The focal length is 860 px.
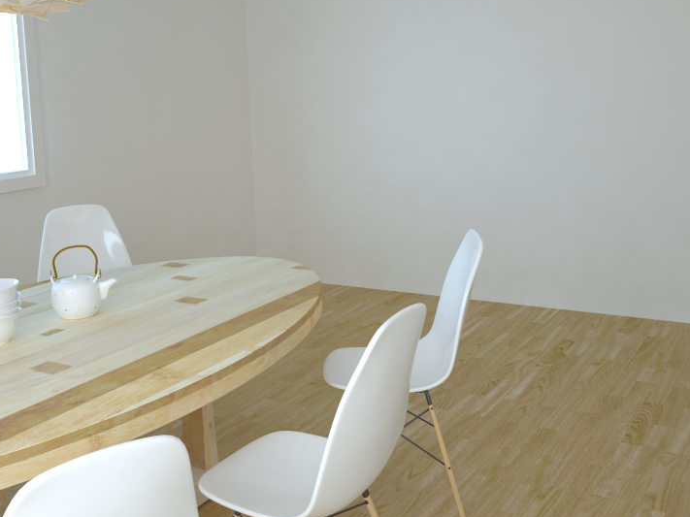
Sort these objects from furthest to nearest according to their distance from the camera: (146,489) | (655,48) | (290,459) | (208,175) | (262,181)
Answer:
1. (262,181)
2. (208,175)
3. (655,48)
4. (290,459)
5. (146,489)

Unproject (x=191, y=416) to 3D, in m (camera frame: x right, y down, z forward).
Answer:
(-0.52, 0.53, 2.94)

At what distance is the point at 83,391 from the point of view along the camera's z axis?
1.92 metres

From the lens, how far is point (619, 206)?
4.82m

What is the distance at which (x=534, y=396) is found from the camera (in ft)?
12.5

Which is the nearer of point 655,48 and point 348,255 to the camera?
point 655,48

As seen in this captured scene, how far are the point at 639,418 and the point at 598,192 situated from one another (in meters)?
1.66

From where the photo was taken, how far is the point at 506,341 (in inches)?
179

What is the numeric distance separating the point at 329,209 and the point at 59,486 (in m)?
4.62

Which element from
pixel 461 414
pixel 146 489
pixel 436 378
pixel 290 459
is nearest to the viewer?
pixel 146 489

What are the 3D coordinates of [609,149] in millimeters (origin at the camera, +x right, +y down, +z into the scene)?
(1454, -601, 4779)

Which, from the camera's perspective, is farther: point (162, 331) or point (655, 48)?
point (655, 48)

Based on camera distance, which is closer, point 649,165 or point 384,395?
point 384,395

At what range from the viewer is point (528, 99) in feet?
16.2

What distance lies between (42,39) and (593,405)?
3147 mm

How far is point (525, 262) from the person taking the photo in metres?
5.15

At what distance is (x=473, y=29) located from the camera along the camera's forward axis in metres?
5.00

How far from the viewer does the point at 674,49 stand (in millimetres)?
4510

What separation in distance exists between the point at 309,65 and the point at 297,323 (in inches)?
137

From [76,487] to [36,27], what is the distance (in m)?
3.57

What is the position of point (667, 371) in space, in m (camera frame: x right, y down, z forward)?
(1.46, 0.51, 4.06)

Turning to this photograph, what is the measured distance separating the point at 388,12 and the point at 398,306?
1810 millimetres

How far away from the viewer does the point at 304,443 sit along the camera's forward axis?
2.26 m
